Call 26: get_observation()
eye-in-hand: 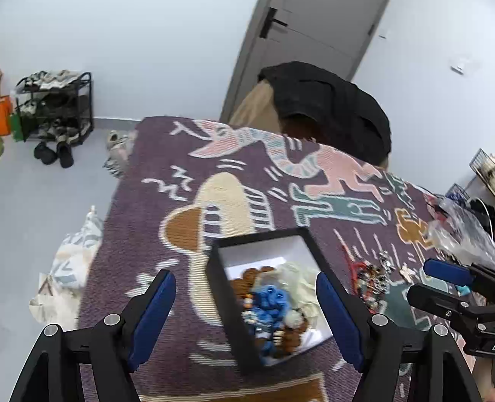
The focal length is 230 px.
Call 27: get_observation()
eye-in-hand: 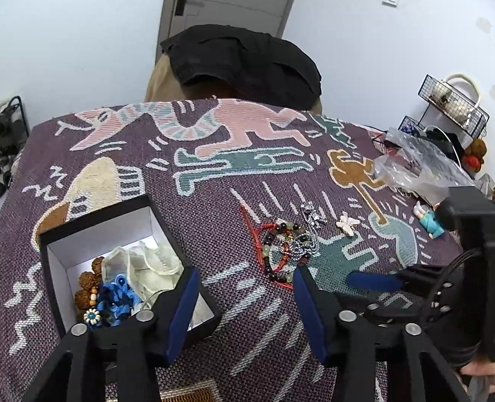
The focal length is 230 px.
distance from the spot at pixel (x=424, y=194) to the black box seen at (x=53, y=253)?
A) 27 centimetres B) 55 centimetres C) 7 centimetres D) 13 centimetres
B
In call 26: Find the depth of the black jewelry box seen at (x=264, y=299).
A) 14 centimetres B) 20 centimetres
B
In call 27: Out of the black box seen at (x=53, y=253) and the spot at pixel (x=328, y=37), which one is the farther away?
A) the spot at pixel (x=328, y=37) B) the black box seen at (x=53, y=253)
A
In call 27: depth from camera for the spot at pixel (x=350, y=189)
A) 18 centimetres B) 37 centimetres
B
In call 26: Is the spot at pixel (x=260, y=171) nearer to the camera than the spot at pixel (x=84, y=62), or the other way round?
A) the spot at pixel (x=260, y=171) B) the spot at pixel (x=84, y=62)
A
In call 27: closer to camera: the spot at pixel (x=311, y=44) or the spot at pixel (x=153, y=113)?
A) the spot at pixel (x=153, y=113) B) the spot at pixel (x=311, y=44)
A
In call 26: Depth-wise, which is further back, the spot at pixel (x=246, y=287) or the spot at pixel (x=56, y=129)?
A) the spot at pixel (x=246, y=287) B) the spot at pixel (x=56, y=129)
B
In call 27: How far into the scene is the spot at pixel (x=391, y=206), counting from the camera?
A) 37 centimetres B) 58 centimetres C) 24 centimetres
A
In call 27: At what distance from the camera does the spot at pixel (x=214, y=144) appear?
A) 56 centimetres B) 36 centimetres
B
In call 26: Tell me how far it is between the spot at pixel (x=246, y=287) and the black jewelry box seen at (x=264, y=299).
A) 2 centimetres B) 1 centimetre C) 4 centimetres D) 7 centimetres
A
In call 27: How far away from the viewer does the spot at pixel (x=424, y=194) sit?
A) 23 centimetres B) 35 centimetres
B
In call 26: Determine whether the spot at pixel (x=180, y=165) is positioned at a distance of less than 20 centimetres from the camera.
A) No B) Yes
A
